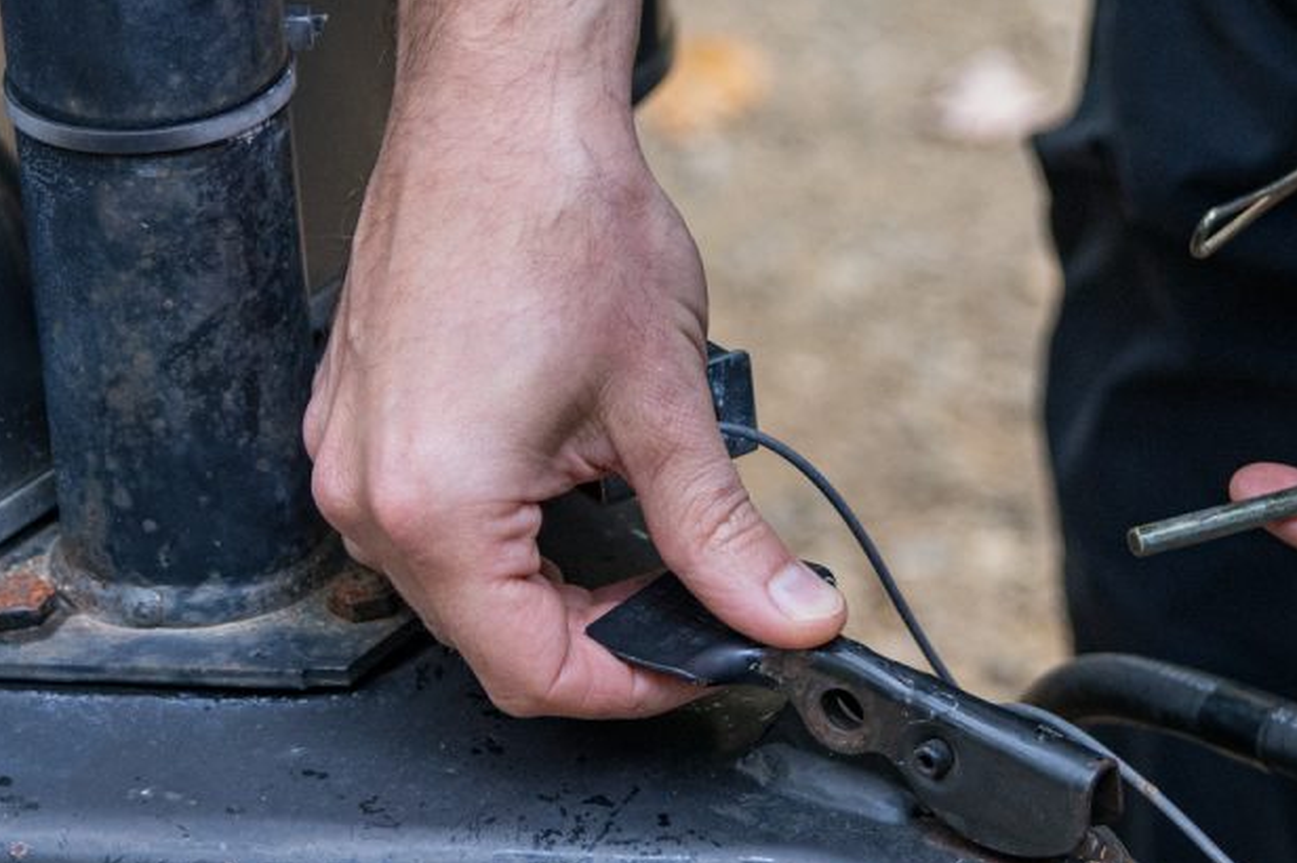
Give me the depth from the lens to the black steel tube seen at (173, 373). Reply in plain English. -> The black steel tube seen at (173, 373) sits about 0.809 m away.
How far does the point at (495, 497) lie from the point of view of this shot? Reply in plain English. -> The depth is 0.761 m.
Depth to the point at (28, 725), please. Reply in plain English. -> Maybe 0.797 m.
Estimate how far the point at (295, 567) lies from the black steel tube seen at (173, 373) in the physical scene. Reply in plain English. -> Around 0.048 m, point to point.
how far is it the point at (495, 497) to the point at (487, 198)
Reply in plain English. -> Looks like 0.057 m.
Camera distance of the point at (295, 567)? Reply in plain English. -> The depth is 0.835 m.
